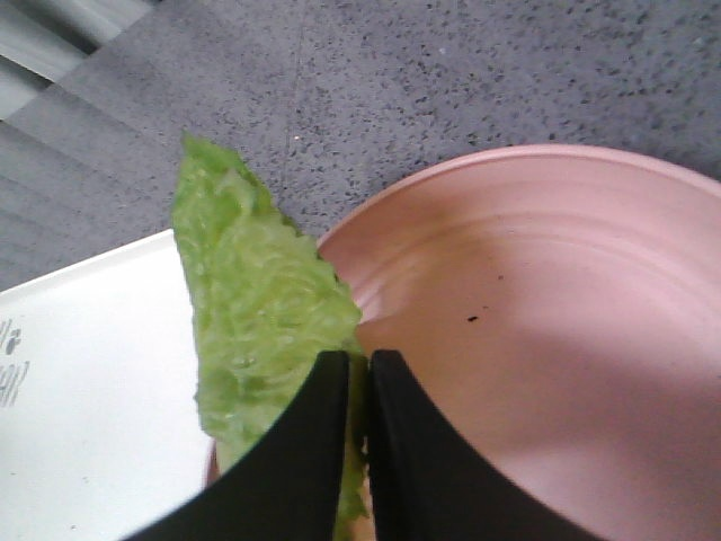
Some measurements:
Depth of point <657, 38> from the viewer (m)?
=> 0.184
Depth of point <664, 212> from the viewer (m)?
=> 0.147
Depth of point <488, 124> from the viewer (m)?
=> 0.213
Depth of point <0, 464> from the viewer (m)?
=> 0.353
